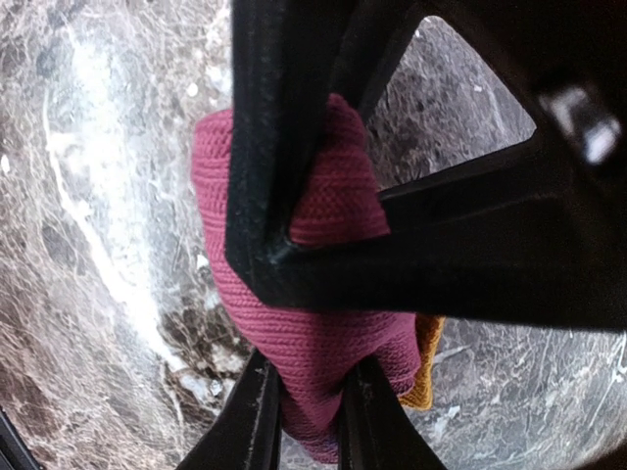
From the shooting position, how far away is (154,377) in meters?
0.092

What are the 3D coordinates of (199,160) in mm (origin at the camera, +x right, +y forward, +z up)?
(-21, 64, 15)

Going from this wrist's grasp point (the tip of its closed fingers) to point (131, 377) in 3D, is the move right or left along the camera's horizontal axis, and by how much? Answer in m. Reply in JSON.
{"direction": "left", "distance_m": 0.055}

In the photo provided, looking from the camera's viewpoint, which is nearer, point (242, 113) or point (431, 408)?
point (242, 113)

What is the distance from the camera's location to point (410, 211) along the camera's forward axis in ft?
0.217

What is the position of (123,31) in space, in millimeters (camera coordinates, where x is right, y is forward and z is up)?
(-52, 75, 59)

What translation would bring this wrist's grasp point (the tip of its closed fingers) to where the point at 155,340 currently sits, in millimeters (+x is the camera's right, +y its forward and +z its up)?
(-45, 10, -1)

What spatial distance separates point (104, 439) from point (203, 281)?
2.93 inches

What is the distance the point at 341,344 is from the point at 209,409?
6.0 cm

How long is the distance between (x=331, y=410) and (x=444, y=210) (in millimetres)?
54

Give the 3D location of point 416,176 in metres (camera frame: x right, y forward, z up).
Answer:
(0.035, 0.099, 0.018)

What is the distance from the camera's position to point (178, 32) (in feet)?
0.259

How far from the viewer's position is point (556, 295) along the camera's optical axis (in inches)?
1.06

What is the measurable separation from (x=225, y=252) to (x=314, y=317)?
0.022 meters

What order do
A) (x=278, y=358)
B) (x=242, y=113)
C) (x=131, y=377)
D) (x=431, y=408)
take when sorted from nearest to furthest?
1. (x=242, y=113)
2. (x=278, y=358)
3. (x=131, y=377)
4. (x=431, y=408)

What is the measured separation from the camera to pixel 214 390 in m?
0.096

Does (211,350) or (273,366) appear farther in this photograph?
(211,350)

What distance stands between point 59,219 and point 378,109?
0.100 meters

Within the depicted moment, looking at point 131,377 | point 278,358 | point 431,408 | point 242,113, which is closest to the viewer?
point 242,113

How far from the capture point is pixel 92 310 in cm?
8.5

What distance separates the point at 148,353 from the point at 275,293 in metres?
0.057

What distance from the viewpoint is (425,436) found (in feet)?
0.384

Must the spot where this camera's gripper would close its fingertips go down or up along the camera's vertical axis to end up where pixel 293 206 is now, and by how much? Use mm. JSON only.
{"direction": "up", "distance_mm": 35}

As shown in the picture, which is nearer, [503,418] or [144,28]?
[144,28]

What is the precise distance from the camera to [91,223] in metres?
0.082

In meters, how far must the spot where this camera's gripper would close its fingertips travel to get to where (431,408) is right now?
0.071

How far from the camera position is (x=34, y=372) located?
83mm
